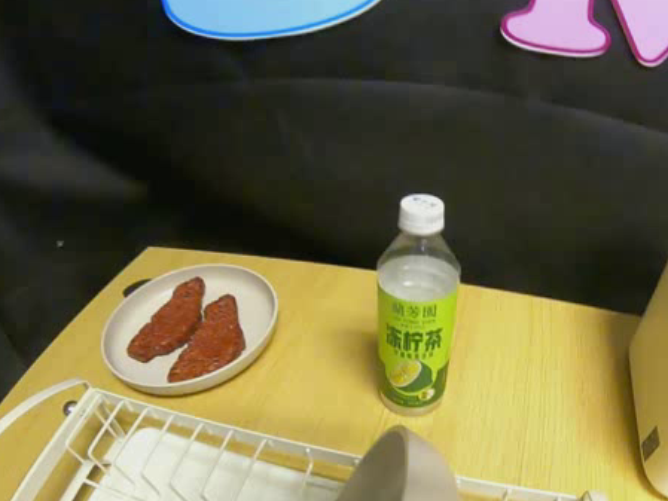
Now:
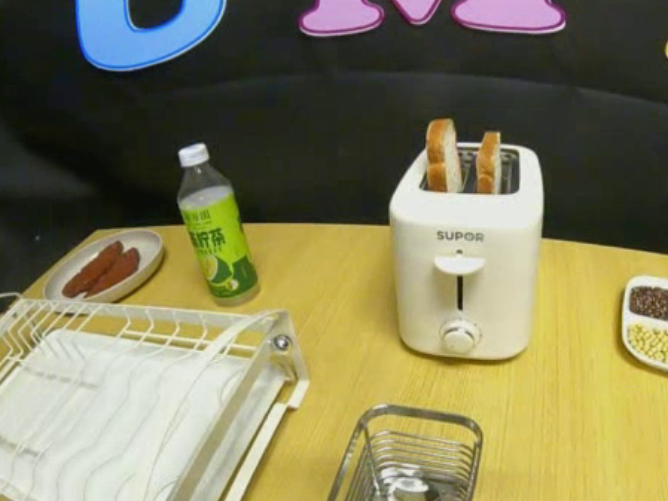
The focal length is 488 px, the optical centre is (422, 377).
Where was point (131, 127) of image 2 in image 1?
[219, 116]
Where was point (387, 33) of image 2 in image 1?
[605, 66]
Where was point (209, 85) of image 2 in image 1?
[347, 79]
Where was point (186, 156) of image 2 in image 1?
[416, 217]
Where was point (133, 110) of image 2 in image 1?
[225, 94]
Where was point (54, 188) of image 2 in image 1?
[87, 183]
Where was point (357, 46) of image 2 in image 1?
[563, 72]
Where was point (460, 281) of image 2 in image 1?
out of view
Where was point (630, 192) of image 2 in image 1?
out of view
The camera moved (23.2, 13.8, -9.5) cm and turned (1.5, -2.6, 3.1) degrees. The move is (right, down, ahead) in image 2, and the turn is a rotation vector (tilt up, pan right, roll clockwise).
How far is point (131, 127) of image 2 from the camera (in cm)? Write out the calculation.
Match in image 1: (219, 116)
Lens distortion: too large to triangulate
Depth by eye ~ 58.6 cm
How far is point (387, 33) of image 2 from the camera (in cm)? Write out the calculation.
Match in image 1: (605, 66)
Lens distortion: too large to triangulate
Depth by eye ~ 47.1 cm
